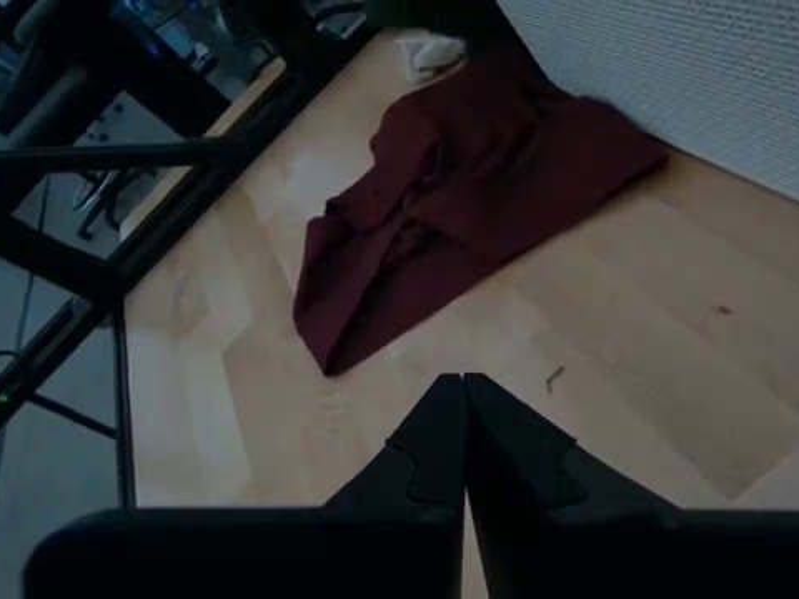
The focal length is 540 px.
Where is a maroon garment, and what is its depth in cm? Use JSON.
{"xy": [503, 155], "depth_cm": 34.5}
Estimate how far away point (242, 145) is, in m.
0.604
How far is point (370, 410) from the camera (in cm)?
33.6
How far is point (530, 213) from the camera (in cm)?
32.3
